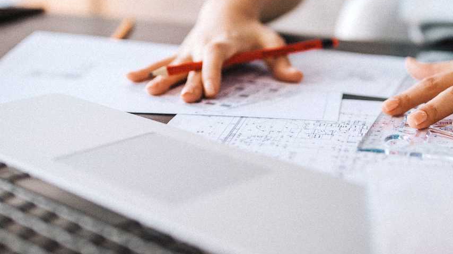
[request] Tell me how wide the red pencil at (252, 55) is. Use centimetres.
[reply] about 0.8 centimetres
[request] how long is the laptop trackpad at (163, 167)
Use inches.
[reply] about 4.6 inches
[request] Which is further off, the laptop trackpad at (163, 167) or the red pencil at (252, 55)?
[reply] the red pencil
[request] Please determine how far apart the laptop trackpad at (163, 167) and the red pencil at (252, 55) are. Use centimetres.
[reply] about 22.8 centimetres
